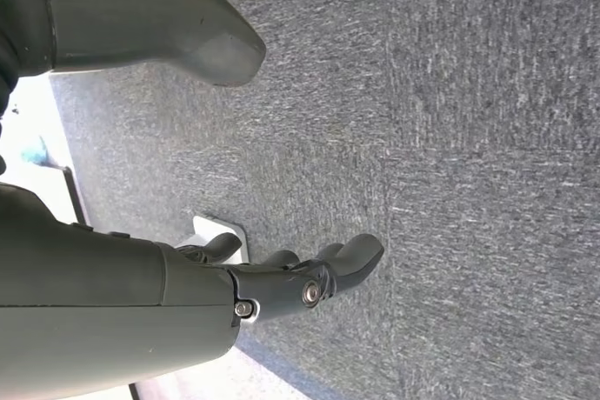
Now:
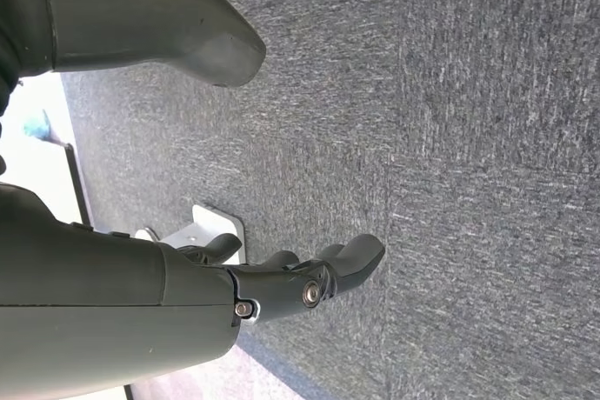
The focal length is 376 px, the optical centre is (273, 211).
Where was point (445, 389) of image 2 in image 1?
[459, 380]
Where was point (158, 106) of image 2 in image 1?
[153, 121]
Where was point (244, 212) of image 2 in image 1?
[245, 219]
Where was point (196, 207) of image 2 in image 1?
[196, 218]
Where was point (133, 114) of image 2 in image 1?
[128, 131]
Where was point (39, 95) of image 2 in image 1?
[36, 121]
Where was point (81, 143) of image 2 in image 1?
[78, 165]
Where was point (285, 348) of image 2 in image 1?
[295, 353]
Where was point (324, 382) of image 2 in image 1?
[337, 384]
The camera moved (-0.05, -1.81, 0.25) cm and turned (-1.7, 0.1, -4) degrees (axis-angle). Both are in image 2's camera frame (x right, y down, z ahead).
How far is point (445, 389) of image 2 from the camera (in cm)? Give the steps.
In image 1: (459, 380)
Lens distortion: small
Corrected for the turn = (459, 380) rotated by (1.7, -0.1, 4) degrees = (444, 379)
Disparity in y = 379 - 389 = -10 px
Pixels from centre = 379 - 211 = 168 px
Depth = (focal length · move down - pixels from centre · move ahead) / disparity = (376 · (-1.81) - 168 · 0.25) / (-10) = (-680.56 - 42) / (-10) = -722.56 / (-10) = 72.3 cm
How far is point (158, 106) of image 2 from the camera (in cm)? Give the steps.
In image 1: (153, 121)
Lens distortion: small
Corrected for the turn = (153, 121) rotated by (1.7, -0.1, 4) degrees = (158, 101)
Disparity in y = 101 - 106 = -5 px, too small to triangulate
Estimated depth ≈ 141.3 cm
